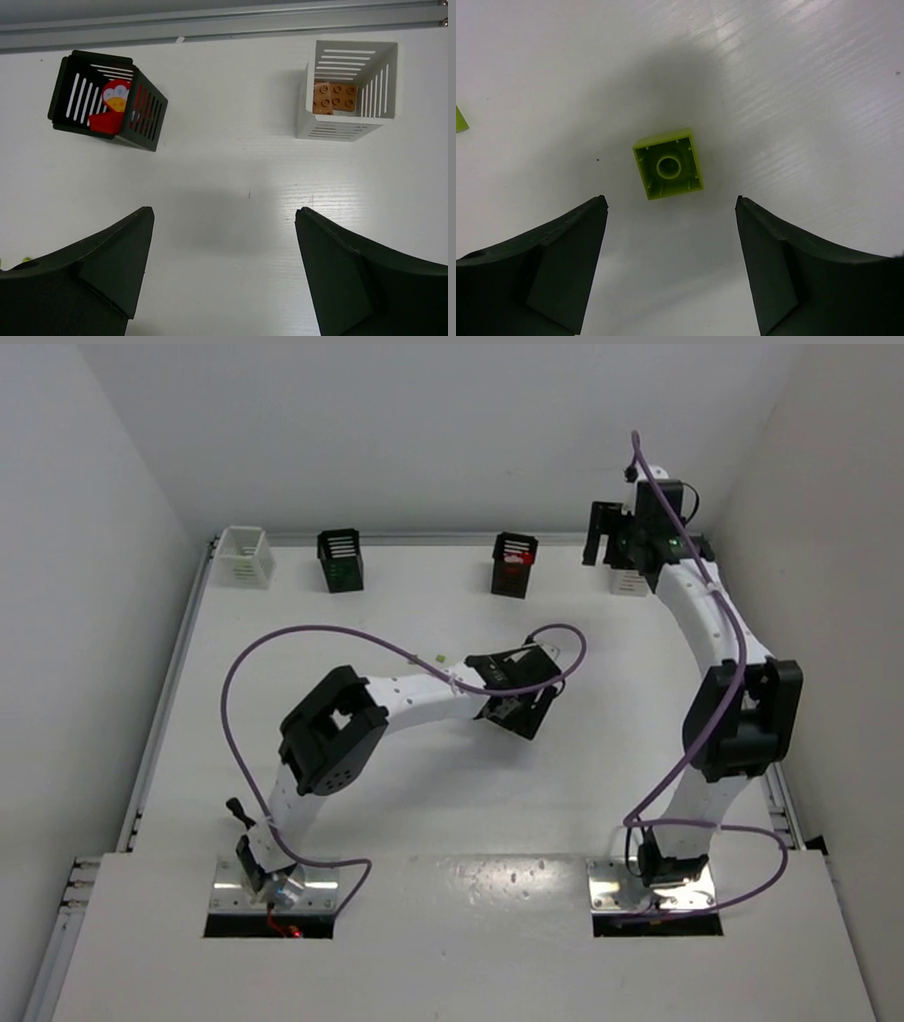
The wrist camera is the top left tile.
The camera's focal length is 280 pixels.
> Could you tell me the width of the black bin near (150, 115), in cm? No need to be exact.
Best guess: 8 cm.
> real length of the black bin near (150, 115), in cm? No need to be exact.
Probably 13 cm.
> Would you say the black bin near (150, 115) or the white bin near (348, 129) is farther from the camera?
The black bin is more distant.
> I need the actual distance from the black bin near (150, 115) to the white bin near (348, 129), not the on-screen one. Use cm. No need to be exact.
Best guess: 23 cm.
